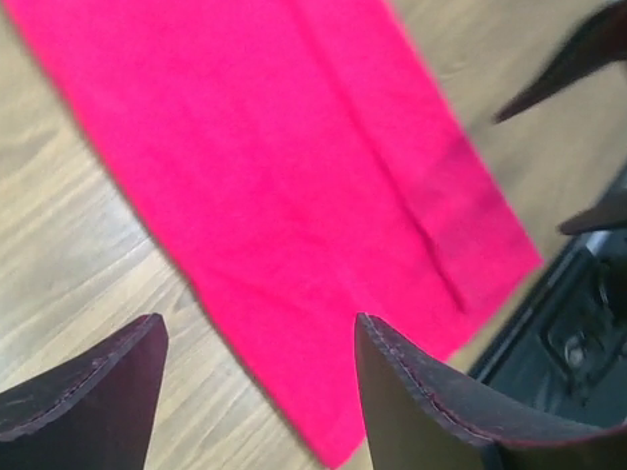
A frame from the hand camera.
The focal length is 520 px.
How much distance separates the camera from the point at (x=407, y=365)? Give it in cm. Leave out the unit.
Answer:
10.1
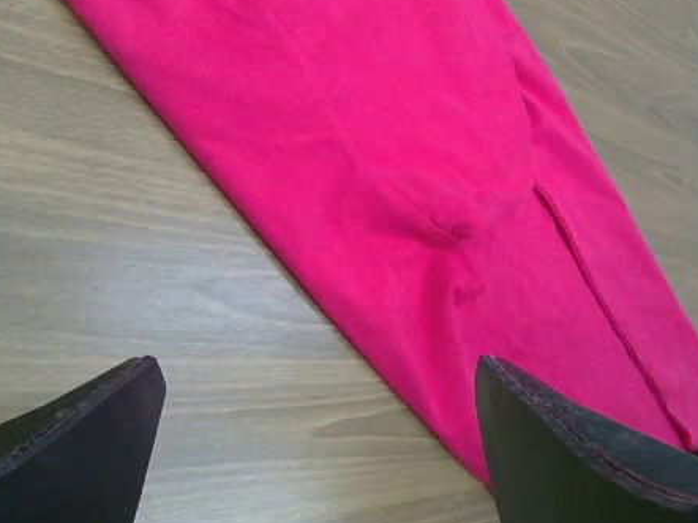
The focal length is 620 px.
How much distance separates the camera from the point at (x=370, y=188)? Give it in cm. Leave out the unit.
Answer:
33.2
